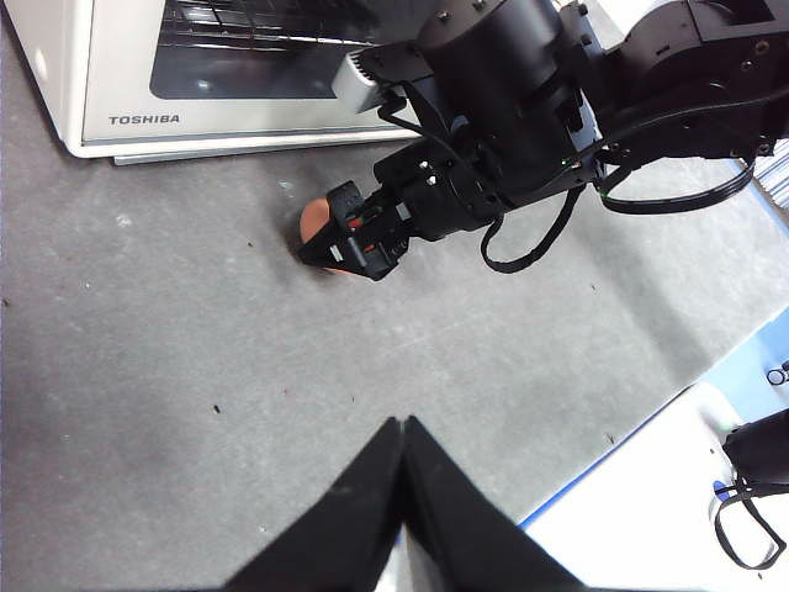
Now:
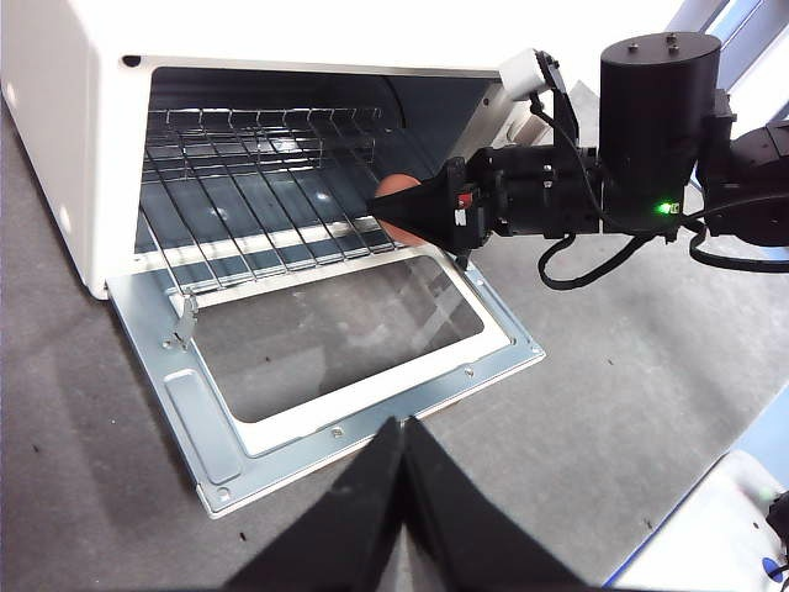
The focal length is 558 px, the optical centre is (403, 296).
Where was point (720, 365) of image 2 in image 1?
[699, 302]
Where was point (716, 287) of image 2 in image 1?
[706, 228]
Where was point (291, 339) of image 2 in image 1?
[276, 227]
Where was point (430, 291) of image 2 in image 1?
hidden
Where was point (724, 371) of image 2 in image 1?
[701, 308]
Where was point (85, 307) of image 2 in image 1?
[61, 166]
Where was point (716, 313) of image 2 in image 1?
[702, 253]
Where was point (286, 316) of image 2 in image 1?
[272, 203]
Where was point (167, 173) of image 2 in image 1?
hidden
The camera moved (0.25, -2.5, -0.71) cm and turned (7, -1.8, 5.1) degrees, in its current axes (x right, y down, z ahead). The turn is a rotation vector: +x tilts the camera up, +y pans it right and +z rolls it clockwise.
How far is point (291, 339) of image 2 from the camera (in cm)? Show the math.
Same point in image 1: (276, 227)
Lens distortion: small
With the camera's turn undone = (276, 227) rotated by (-7, 1.8, -5.1) degrees = (293, 306)
Shift in y = 306 − 339 = -33 px
Pixels from centre = 306 − 296 = 10 px
Depth = (focal length × move down − pixels from centre × move ahead) ÷ shift = (558 × (-2.5) − 10 × (-0.71)) ÷ (-33) = (-1395 − (-7.1)) ÷ (-33) = -1387.9 ÷ (-33) = 42.1 cm
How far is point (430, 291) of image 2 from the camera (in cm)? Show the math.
Same point in image 1: hidden, so can't triangulate
Depth by eye ≈ 52.8 cm
